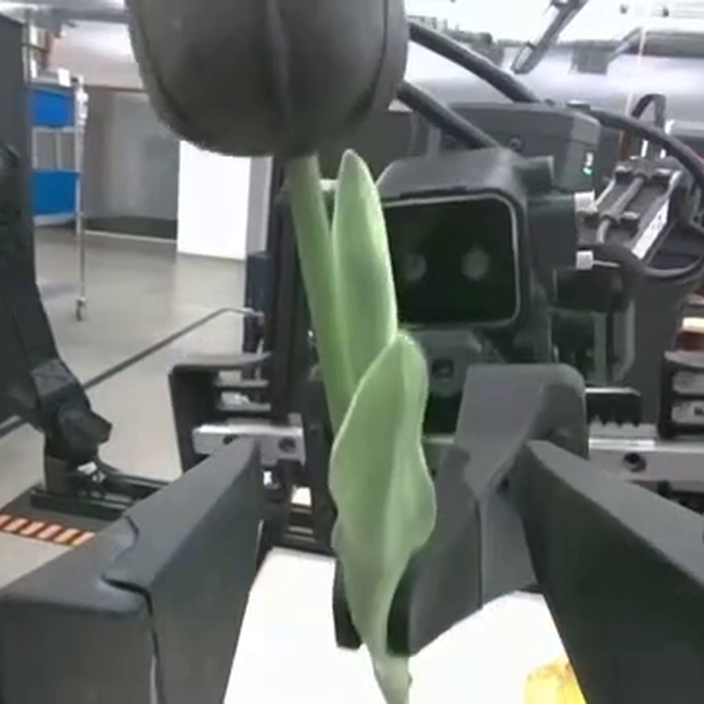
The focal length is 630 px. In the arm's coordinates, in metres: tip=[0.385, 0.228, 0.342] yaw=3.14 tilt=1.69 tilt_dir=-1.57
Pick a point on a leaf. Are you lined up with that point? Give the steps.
Leaf: pixel (380, 485)
Where the gripper would land if lowered straight down: (390, 461)
Gap right in the picture ≈ -0.003 m
Gap up in the picture ≈ -0.011 m
Picture right, in the arm's axes = (cos(yaw), sin(yaw)) = (cos(3.14), sin(3.14)) = (-1.000, 0.002)
Picture up, in the arm's axes = (-sin(yaw), cos(yaw)) = (-0.002, -1.000)
Move = gap right × picture right + gap up × picture up = -0.003 × (-1.000, 0.002) + (-0.011) × (-0.002, -1.000) = (0.003, 0.011) m
Target = tip + move = (0.385, 0.228) + (0.003, 0.011) = (0.388, 0.239) m
Length of the move = √(0.003² + 0.011²) = 0.011 m
Lined up (within 0.02 m)? 0.011 < 0.02, so yes
